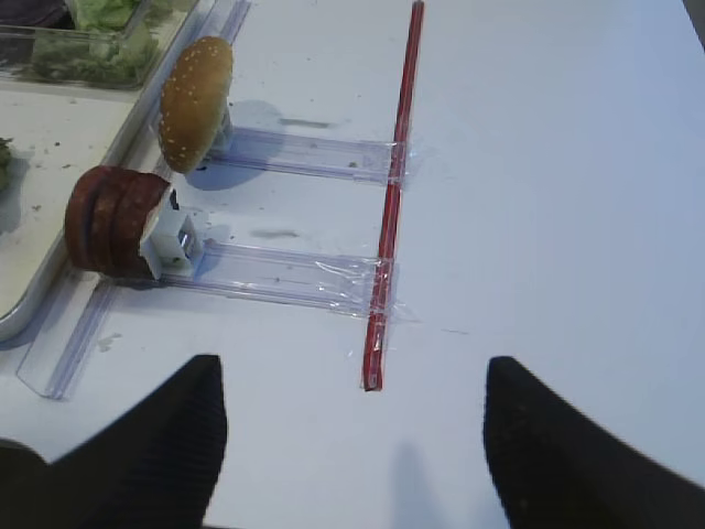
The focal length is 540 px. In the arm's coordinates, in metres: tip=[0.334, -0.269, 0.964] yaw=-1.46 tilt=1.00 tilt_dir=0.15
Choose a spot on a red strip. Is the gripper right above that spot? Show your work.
Red strip: at (392, 203)
Spot straight below the gripper: (370, 523)
Offset right in the image ≈ 0.019 m
Offset up in the image ≈ 0.202 m
Image right, in the arm's axes = (cos(yaw), sin(yaw)) = (cos(-1.46), sin(-1.46)) = (0.111, -0.994)
Image up, in the arm's axes = (-sin(yaw), cos(yaw)) = (0.994, 0.111)
Move = offset right × image right + offset up × image up = 0.019 × (0.111, -0.994) + 0.202 × (0.994, 0.111) = (0.203, 0.004) m
Target = tip + move = (0.334, -0.269) + (0.203, 0.004) = (0.537, -0.265) m
Length of the move = √(0.203² + 0.004²) = 0.203 m
Lined up (within 0.02 m)? 0.203 ≥ 0.02, so no
